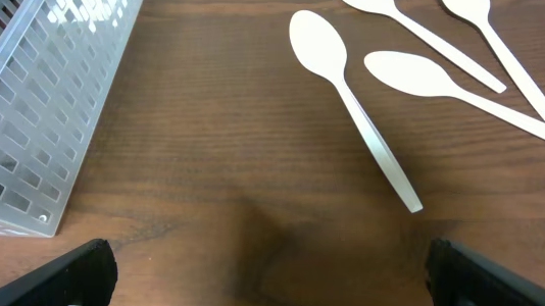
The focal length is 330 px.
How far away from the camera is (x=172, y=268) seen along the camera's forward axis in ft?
0.60

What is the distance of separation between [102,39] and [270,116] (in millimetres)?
136

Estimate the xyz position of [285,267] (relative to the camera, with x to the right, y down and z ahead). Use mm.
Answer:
(7, 62, 181)

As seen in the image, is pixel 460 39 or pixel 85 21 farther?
pixel 460 39

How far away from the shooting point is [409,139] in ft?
0.70

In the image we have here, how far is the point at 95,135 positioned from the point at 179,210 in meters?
0.09

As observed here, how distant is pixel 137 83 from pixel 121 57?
3.4 cm

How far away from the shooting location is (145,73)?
0.25 metres

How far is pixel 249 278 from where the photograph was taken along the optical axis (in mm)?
179

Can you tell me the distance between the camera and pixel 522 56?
0.24 metres

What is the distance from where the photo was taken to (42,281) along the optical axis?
0.07m

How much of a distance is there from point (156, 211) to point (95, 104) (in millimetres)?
95

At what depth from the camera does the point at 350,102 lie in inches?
9.09

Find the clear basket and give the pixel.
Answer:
(33, 84)

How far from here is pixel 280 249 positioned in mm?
185

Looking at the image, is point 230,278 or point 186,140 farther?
point 186,140

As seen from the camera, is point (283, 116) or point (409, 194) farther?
point (283, 116)

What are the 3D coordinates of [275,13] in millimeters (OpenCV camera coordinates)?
(2, -120, 281)
